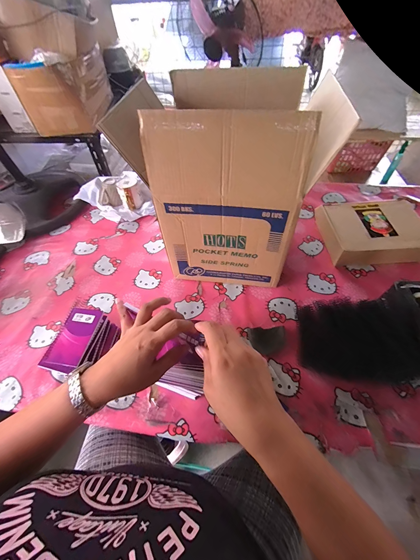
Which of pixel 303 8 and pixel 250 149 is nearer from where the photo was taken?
pixel 250 149

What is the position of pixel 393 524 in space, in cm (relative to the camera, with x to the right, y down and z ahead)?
(68.8, 91.9, 89.2)

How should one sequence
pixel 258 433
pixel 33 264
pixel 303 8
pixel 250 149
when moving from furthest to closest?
pixel 303 8 → pixel 33 264 → pixel 250 149 → pixel 258 433

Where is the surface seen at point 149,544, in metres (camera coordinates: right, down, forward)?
(-0.053, 0.234, 0.210)

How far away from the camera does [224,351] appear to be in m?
0.26

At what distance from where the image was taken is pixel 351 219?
0.72m

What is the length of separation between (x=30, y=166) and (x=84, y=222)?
692 millimetres

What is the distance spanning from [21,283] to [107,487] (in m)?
0.69

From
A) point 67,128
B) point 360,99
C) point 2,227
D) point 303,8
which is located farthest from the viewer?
point 360,99

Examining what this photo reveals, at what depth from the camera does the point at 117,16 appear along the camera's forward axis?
1.24 m

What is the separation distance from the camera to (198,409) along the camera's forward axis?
51.1cm

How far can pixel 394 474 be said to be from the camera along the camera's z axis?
94.3 centimetres

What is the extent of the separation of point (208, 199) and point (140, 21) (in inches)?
61.27

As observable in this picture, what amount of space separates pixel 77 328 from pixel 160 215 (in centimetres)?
32.2

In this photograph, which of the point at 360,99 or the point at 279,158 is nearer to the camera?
the point at 279,158

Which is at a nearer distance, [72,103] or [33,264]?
[33,264]

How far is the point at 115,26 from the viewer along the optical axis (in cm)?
124.6

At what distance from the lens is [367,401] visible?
0.50 m

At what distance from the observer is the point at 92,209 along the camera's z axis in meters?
0.93

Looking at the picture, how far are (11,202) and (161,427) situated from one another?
97.4 cm

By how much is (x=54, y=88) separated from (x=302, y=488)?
1200 mm

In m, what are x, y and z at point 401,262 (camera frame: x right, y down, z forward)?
(0.564, -0.053, 0.700)

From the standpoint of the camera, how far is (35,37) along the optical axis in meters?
0.78
